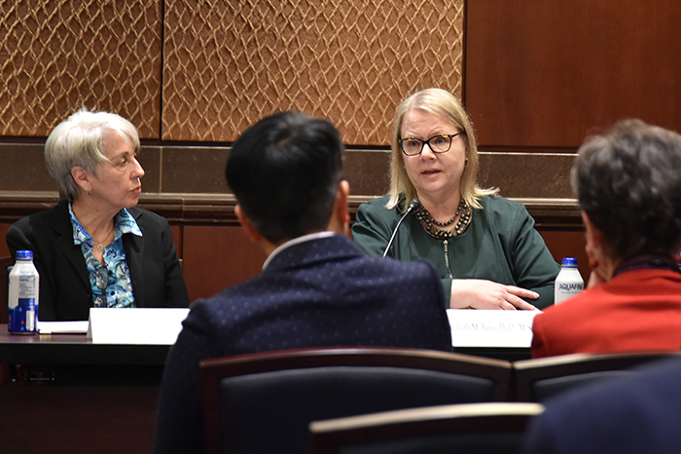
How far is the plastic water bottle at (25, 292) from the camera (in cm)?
427.5
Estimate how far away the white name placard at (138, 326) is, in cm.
427.9
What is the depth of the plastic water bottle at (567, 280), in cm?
448.7
